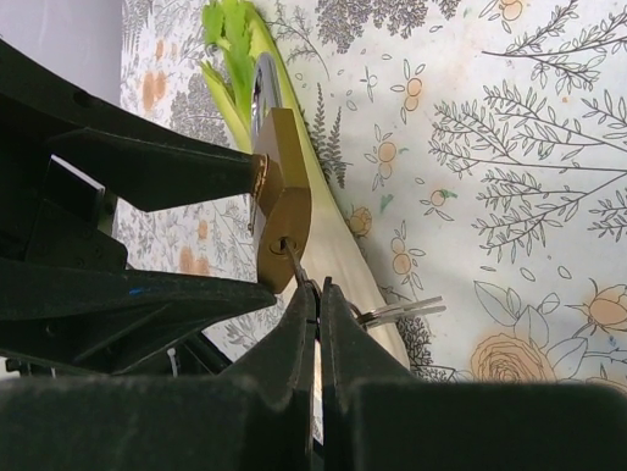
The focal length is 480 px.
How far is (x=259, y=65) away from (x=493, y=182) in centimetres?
11.5

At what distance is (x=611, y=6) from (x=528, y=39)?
1.24 inches

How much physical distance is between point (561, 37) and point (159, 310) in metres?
0.184

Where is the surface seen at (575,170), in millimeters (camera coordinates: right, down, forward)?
(100, -25, 180)

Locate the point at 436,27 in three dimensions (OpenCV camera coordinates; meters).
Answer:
(0.059, -0.100, 0.229)

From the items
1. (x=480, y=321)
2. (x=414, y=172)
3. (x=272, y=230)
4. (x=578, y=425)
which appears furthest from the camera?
(x=414, y=172)

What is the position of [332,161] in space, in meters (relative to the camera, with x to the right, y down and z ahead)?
(0.012, -0.046, 0.296)

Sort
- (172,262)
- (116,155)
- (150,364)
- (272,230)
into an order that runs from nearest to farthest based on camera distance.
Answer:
(272,230) < (116,155) < (150,364) < (172,262)

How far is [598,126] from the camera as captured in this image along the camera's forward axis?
0.172 metres

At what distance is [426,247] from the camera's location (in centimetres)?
24.0

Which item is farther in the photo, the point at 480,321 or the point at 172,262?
the point at 172,262

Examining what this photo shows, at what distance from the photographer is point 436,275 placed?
23.6 cm

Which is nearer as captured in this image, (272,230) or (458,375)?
(272,230)

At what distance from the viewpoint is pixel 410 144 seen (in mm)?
245

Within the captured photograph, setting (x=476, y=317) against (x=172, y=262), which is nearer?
(x=476, y=317)

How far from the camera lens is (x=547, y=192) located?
189 mm

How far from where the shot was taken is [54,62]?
64.3 centimetres

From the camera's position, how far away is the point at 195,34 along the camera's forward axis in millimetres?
450

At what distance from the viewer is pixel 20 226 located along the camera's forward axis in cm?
17.7

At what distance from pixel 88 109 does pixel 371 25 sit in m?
0.158

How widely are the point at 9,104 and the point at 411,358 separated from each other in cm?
21.0

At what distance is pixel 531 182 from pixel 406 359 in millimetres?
102

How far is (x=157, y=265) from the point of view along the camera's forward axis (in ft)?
1.843
